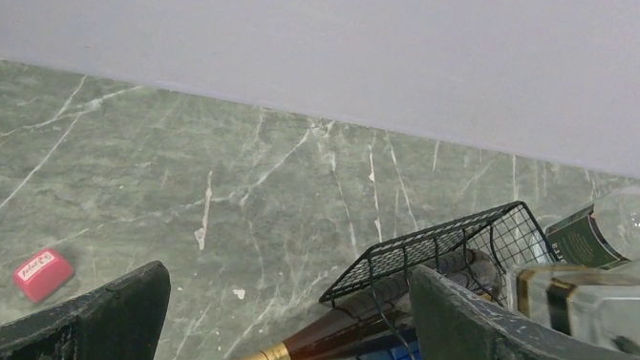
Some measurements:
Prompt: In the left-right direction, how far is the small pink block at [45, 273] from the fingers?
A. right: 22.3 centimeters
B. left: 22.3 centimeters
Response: B.

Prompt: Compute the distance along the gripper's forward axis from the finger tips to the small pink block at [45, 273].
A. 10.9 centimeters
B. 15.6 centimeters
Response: A.

